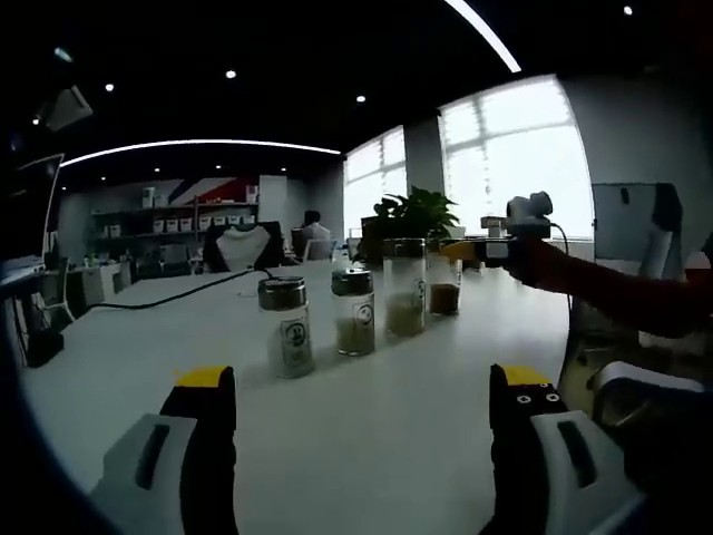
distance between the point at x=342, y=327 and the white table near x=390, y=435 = 13 cm
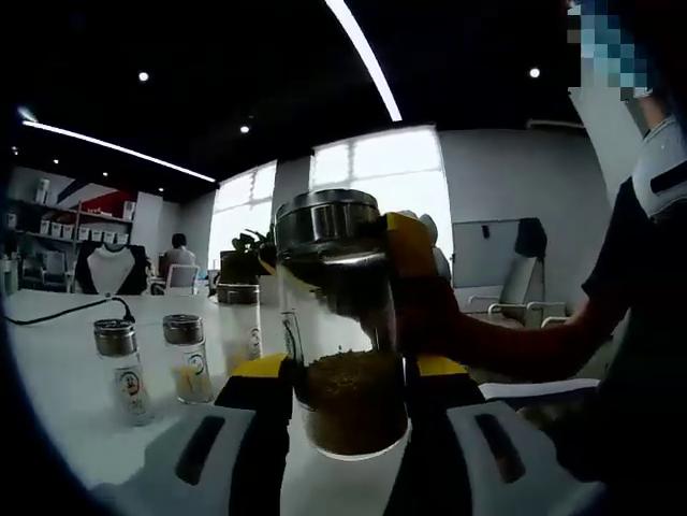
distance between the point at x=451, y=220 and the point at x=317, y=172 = 184 cm
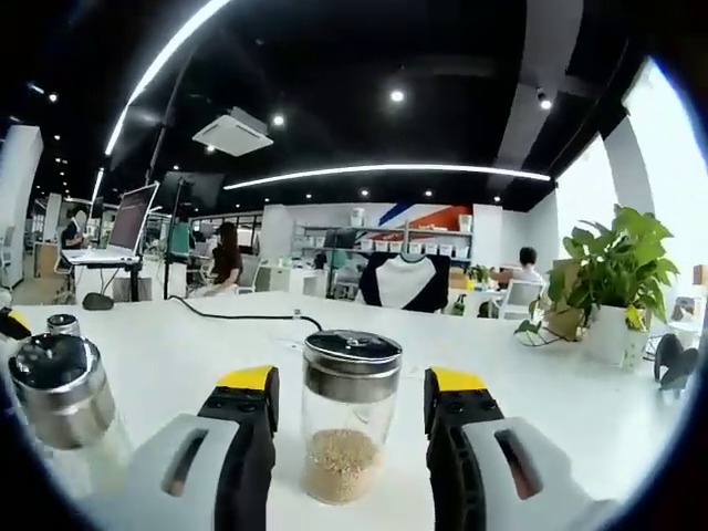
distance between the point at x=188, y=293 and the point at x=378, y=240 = 404 cm
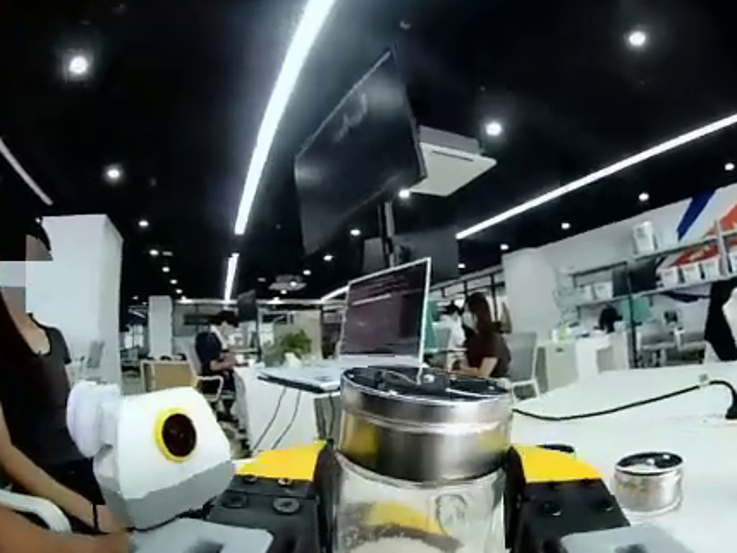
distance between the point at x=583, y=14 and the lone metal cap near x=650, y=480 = 292 cm
